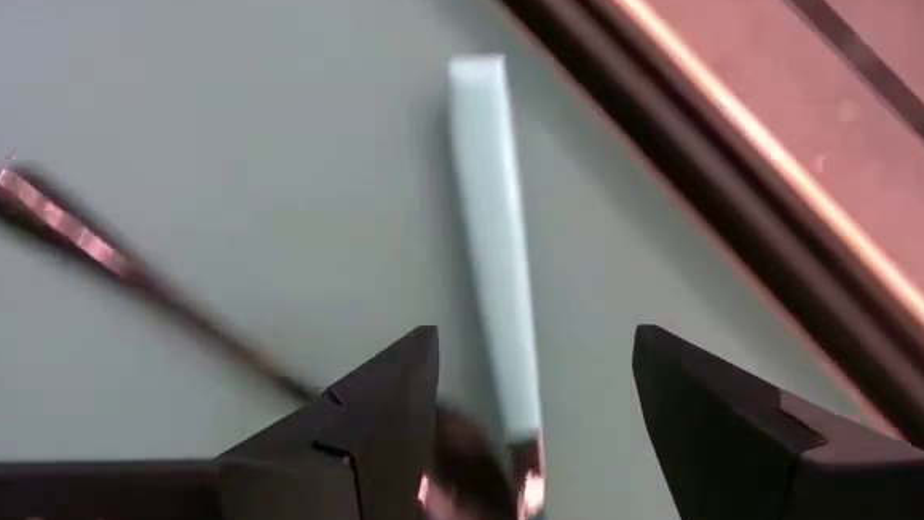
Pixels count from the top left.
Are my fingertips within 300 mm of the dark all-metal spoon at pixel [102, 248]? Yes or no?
yes
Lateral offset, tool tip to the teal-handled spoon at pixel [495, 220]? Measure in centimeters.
left 1.2 cm
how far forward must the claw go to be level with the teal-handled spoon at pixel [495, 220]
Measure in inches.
2.0 in
